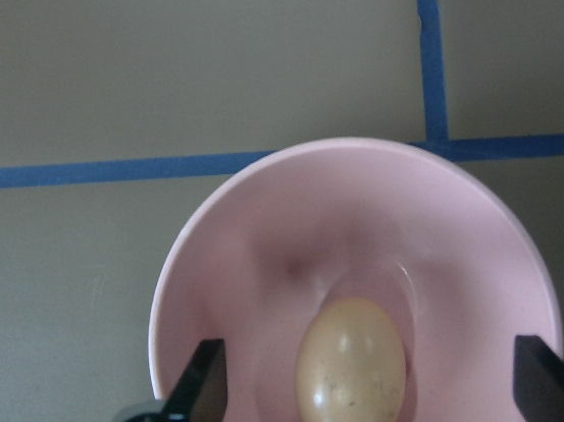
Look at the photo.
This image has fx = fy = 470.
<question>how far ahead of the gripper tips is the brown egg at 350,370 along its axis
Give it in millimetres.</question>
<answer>14mm in the pointing direction.</answer>
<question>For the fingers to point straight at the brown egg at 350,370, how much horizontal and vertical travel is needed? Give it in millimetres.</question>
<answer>Go 5mm left and 15mm down.</answer>
